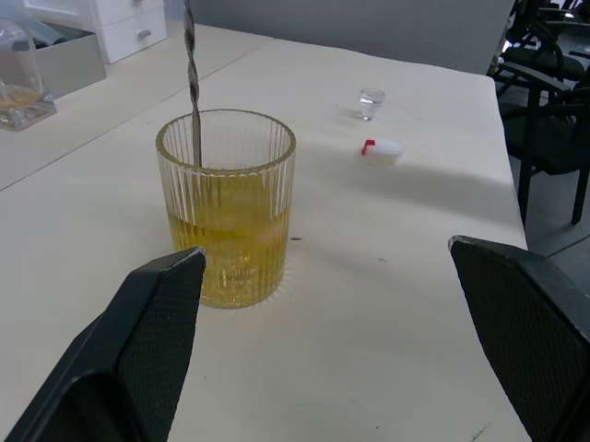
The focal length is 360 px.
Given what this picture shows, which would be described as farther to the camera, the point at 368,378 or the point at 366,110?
the point at 366,110

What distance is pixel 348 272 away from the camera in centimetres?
24.6

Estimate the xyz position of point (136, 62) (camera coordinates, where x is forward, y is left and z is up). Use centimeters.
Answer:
(53.4, 23.3, 23.3)

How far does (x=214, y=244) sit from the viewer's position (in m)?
0.185

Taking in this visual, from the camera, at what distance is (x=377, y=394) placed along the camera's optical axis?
0.596ft

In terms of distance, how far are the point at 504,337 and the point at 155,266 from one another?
0.076 metres

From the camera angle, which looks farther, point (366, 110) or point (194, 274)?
point (366, 110)

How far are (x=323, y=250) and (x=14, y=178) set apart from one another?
0.261 metres

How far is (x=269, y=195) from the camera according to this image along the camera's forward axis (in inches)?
6.98

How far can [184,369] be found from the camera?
0.083 metres

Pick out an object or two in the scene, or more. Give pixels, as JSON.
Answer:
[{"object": "tiny glass", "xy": [371, 97]}]

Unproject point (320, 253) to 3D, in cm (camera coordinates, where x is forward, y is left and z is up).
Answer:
(25.9, -1.8, -2.4)

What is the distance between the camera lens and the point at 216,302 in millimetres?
213

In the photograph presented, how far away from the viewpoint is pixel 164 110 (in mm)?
418

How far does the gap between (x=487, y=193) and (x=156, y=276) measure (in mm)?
332

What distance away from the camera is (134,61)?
0.536 metres

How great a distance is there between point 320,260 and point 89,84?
391 mm
